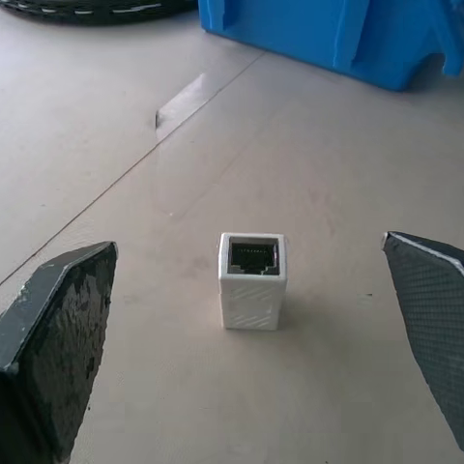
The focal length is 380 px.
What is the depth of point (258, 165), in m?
0.20
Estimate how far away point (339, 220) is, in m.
0.17
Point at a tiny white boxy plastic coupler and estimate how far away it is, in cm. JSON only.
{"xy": [249, 281], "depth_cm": 11.7}
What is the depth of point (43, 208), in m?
0.19
